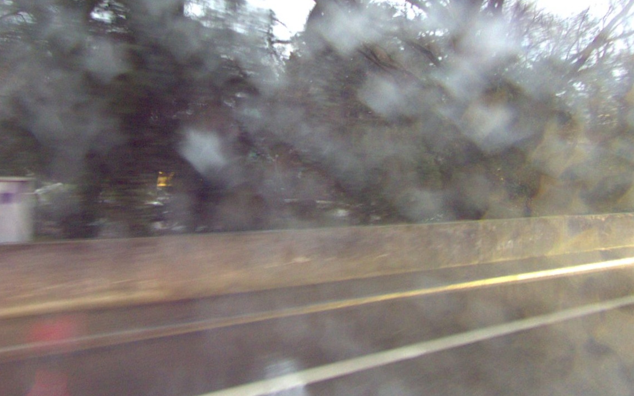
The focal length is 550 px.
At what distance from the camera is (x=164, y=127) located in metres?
7.71

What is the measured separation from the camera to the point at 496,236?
11924 mm

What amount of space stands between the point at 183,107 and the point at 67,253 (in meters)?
2.90

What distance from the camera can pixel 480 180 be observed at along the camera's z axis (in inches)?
545

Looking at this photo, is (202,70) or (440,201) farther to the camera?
(440,201)

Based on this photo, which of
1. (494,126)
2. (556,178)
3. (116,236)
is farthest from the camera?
(556,178)

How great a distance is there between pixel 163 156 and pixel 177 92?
3.08ft

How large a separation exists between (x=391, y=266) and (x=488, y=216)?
11.0ft

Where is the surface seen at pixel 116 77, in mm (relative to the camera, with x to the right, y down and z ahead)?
(-2648, -1536, 6995)

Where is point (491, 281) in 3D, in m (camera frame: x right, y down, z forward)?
(2.80, 1.31, 9.66)

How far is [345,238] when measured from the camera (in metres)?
8.81

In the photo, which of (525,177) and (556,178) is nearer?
(525,177)

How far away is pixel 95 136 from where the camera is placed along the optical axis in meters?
7.25

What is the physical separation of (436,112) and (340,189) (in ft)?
12.2

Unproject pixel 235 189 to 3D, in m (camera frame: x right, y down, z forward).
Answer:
(-1.33, -0.13, 8.89)

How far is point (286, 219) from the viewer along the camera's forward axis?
10.3m

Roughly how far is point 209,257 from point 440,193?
614 cm

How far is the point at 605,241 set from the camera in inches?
571

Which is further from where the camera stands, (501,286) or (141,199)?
(501,286)

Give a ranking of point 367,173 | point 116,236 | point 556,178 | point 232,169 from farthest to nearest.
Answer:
point 556,178
point 367,173
point 232,169
point 116,236

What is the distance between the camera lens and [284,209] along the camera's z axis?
10.8 meters

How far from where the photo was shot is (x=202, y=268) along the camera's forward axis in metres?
7.11

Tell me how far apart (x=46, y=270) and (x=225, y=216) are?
348 centimetres
